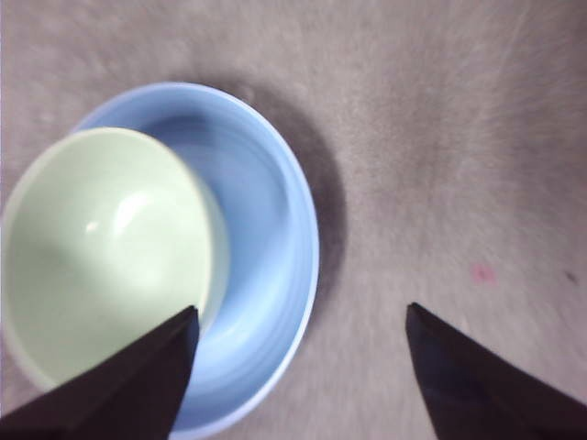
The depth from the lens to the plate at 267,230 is 23.9 cm.
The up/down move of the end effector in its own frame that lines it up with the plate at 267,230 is 2.1 cm down.
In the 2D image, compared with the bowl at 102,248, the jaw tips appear lower.
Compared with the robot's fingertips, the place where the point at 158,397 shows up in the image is lower.
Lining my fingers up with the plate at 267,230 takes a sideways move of 2.0 cm to the left.
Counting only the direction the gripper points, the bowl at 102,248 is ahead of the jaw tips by 14.3 cm.
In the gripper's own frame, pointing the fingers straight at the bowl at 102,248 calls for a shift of 13.1 cm to the left and 4.5 cm down.
